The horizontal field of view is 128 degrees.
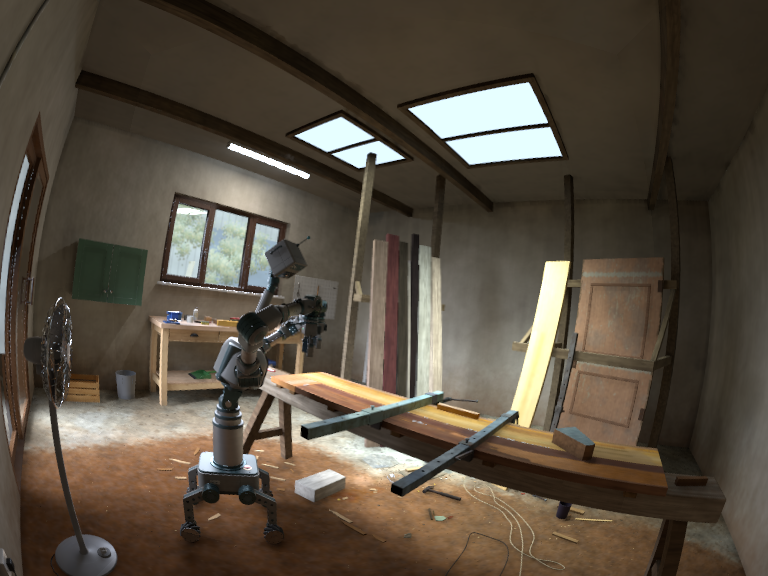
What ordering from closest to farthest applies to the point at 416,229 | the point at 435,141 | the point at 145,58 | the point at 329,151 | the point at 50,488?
the point at 50,488, the point at 145,58, the point at 435,141, the point at 329,151, the point at 416,229

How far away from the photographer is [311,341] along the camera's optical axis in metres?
1.355

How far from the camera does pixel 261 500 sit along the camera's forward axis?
4.695 feet

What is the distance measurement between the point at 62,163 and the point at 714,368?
7.075m

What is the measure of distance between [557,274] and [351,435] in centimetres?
241.1

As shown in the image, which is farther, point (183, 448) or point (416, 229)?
point (416, 229)

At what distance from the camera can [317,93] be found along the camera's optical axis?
7.820ft

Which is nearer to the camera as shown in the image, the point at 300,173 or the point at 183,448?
the point at 183,448

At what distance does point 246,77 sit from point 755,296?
425.6 cm

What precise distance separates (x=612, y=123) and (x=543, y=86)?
728 mm

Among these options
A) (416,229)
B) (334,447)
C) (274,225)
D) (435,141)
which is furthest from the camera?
(416,229)

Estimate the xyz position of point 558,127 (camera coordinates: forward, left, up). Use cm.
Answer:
(236.6, -142.9, 131.4)

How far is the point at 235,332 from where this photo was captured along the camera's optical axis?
365.7 cm

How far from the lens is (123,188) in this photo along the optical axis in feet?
9.630

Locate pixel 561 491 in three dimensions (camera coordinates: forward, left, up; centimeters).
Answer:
(103.9, -67.9, -77.8)

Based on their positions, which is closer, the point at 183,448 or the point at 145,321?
the point at 183,448

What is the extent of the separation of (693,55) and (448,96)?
173.8cm

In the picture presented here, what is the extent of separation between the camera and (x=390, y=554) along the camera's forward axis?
1445mm

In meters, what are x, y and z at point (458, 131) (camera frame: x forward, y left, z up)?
(2.758, -0.651, 1.368)

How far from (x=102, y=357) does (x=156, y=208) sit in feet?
5.879

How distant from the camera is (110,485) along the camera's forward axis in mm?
1398

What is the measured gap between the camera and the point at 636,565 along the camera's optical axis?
109.3 centimetres

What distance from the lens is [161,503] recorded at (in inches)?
56.83
